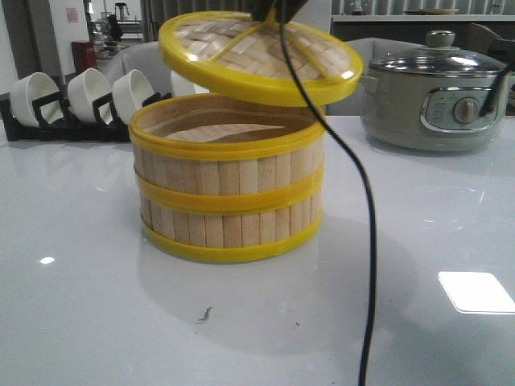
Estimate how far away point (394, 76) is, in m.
0.67
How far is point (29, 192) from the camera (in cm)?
56.5
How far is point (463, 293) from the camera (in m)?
0.36
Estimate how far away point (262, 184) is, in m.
0.37
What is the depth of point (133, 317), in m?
0.34
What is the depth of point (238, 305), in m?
0.35
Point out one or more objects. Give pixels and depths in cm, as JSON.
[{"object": "black bowl rack", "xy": [53, 119], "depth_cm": 84.9}, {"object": "glass pot lid with knob", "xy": [439, 55], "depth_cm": 70.1}]
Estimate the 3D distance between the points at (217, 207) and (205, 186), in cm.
2.3
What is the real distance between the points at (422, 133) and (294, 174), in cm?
37.2
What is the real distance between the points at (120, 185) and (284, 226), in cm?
30.2
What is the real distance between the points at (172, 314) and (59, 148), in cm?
54.9
